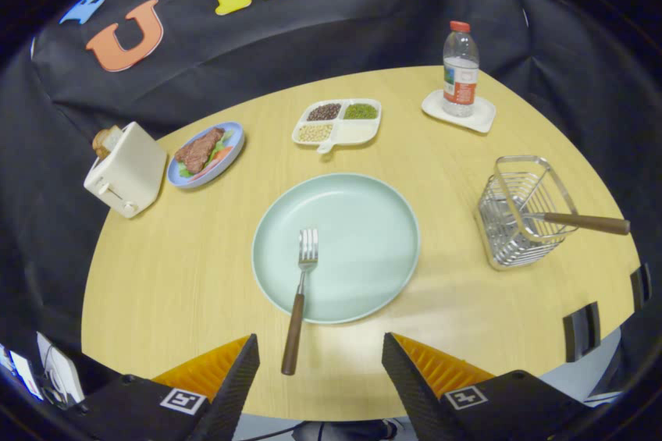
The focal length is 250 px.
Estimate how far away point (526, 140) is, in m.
0.32
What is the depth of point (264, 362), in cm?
24.4
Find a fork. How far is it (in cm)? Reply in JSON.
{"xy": [300, 295], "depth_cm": 25.5}
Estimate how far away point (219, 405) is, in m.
0.07
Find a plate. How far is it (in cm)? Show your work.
Location: (365, 215)
Opposite edges: (251, 248), (419, 248)
Apparent span = 419 - 251 = 168 px
True span: about 20.2 cm
Distance = focal length * true span / apparent span = 250 * 20.2 / 168 = 30.1 cm
